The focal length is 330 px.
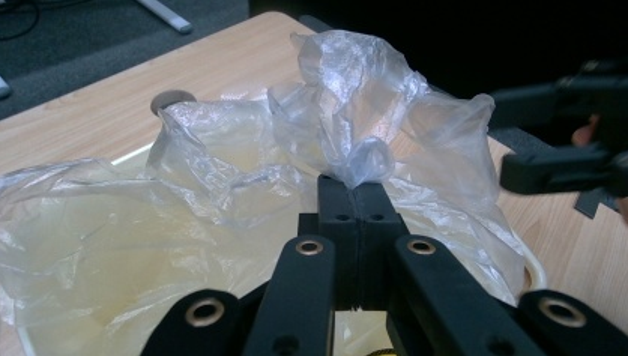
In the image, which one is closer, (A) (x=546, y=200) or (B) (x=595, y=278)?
(B) (x=595, y=278)

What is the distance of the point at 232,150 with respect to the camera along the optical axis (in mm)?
188

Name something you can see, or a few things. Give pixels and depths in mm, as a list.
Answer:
- bag (347, 110): 114 mm

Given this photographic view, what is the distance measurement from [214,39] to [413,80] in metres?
0.41

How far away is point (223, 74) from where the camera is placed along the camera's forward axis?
0.41m

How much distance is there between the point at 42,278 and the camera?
0.21 m

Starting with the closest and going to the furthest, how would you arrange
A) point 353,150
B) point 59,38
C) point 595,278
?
point 353,150 → point 595,278 → point 59,38

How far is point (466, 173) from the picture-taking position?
132 mm

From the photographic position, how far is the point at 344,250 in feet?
0.27

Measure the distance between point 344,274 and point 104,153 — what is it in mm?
318

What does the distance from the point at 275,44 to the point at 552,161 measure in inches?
15.83

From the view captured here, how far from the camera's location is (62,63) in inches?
50.64

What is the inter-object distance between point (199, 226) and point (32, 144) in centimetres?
23.5

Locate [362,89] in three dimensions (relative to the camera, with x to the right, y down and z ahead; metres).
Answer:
(0.018, -0.032, 0.119)

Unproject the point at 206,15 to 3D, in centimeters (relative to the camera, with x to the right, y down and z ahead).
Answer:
(-54.6, -82.6, 164.7)

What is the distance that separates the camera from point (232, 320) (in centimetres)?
5.5

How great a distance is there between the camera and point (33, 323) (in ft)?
0.68

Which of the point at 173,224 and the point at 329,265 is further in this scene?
the point at 173,224
